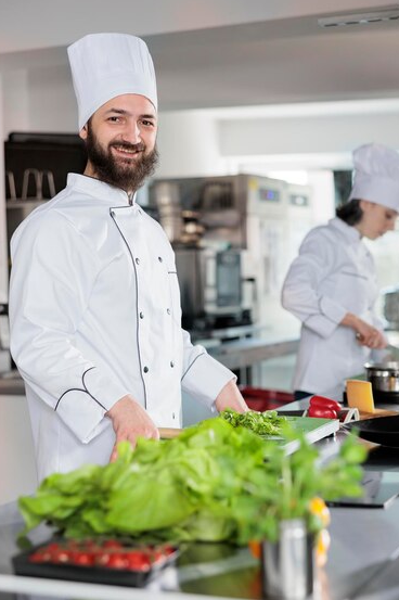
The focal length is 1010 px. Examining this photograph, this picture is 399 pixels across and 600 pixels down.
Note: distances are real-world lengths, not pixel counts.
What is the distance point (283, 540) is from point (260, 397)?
3416 millimetres

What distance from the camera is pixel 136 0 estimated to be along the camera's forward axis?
4.31 metres

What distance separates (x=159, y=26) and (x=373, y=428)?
251cm

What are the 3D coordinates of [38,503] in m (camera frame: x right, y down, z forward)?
(-0.21, 0.27, 1.35)

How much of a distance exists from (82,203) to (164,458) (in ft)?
3.92

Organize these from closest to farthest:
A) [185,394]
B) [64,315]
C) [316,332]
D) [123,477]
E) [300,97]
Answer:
[123,477] → [64,315] → [316,332] → [185,394] → [300,97]

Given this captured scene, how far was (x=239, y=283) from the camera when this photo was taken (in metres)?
8.04

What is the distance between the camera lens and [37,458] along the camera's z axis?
2.45 m

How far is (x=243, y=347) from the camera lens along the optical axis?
664cm

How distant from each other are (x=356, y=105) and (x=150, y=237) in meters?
7.26

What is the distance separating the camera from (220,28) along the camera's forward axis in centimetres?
422

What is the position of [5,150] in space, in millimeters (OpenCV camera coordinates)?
(-1071, -828, 5606)

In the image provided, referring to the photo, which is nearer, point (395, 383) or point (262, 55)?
point (395, 383)

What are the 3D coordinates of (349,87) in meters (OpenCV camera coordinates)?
(0.97, -1.37, 6.53)

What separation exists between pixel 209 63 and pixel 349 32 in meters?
1.94

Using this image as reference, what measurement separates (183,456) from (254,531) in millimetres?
203

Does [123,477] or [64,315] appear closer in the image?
[123,477]

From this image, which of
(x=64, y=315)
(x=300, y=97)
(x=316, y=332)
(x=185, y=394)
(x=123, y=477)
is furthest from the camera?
(x=300, y=97)

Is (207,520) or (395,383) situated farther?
(395,383)

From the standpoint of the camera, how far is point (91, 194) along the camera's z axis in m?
2.50

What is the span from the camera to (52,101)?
6.81 metres

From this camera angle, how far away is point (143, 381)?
2.39 metres

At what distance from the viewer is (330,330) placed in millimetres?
3904
